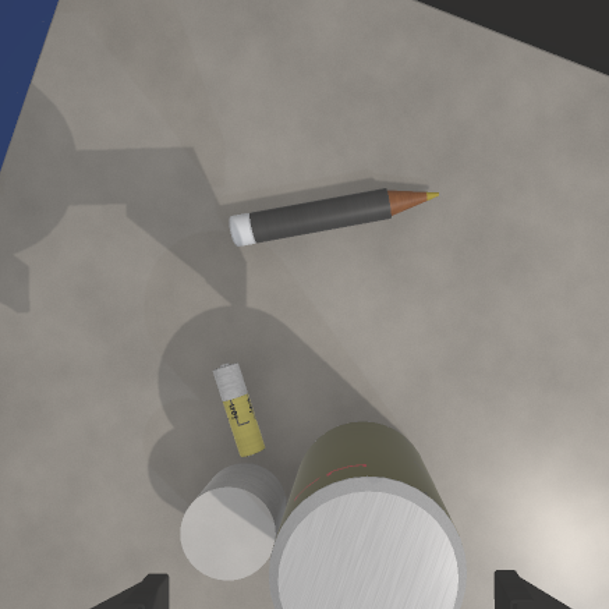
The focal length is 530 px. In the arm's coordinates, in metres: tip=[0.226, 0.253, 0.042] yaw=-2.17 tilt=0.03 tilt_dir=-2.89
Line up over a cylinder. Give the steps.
Cylinder: pixel (233, 521)
Going straight down, the gripper lands at: (336, 540)
Gap right in the picture ~ -0.052 m
Gap up in the picture ~ -0.019 m, after correcting for the viewing angle (in raw pixels, the point is above the landing spot)
Picture right, in the arm's axes = (cos(yaw), sin(yaw)) = (cos(-2.17), sin(-2.17)) = (-0.564, -0.826)
Picture up, in the arm's axes = (-sin(yaw), cos(yaw)) = (0.826, -0.564)
Move = gap right * picture right + gap up * picture up = -0.052 * (-0.564, -0.826) + (-0.019) * (0.826, -0.564) = (0.014, 0.054) m
New position = tip + move = (0.226, 0.253) + (0.014, 0.054) = (0.240, 0.307) m
Length of the move = sqrt(0.014**2 + 0.054**2) = 0.056 m
Lined up already (within 0.02 m)? 0.056 >= 0.02, so no
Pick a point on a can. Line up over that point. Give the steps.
Can: pixel (368, 541)
Going straight down, the gripper lands at: (336, 540)
Gap right in the picture ~ 0.011 m
Gap up in the picture ~ -0.001 m
Picture right, in the arm's axes = (cos(yaw), sin(yaw)) = (cos(-2.17), sin(-2.17)) = (-0.564, -0.826)
Picture up, in the arm's axes = (-sin(yaw), cos(yaw)) = (0.826, -0.564)
Move = gap right * picture right + gap up * picture up = 0.011 * (-0.564, -0.826) + (-0.001) * (0.826, -0.564) = (-0.007, -0.009) m
New position = tip + move = (0.226, 0.253) + (-0.007, -0.009) = (0.219, 0.244) m
Length of the move = sqrt((-0.007)**2 + (-0.009)**2) = 0.011 m
Lined up already (within 0.02 m)? 0.011 < 0.02, so yes
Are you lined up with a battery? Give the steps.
Battery: pixel (239, 409)
Going straight down, the gripper lands at: (336, 540)
Gap right in the picture ~ -0.054 m
Gap up in the picture ~ 0.032 m
Picture right, in the arm's axes = (cos(yaw), sin(yaw)) = (cos(-2.17), sin(-2.17)) = (-0.564, -0.826)
Picture up, in the arm's axes = (-sin(yaw), cos(yaw)) = (0.826, -0.564)
Move = gap right * picture right + gap up * picture up = -0.054 * (-0.564, -0.826) + 0.032 * (0.826, -0.564) = (0.057, 0.027) m
New position = tip + move = (0.226, 0.253) + (0.057, 0.027) = (0.283, 0.280) m
Length of the move = sqrt(0.057**2 + 0.027**2) = 0.063 m
Lined up (within 0.02 m)? 0.063 >= 0.02, so no
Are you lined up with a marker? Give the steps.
Marker: pixel (322, 215)
Going straight down, the gripper lands at: (336, 540)
Gap right in the picture ~ -0.008 m
Gap up in the picture ~ 0.135 m
Picture right, in the arm's axes = (cos(yaw), sin(yaw)) = (cos(-2.17), sin(-2.17)) = (-0.564, -0.826)
Picture up, in the arm's axes = (-sin(yaw), cos(yaw)) = (0.826, -0.564)
Move = gap right * picture right + gap up * picture up = -0.008 * (-0.564, -0.826) + 0.135 * (0.826, -0.564) = (0.116, -0.070) m
New position = tip + move = (0.226, 0.253) + (0.116, -0.070) = (0.342, 0.183) m
Length of the move = sqrt(0.116**2 + (-0.070)**2) = 0.135 m
Lined up (within 0.02 m)? 0.135 >= 0.02, so no
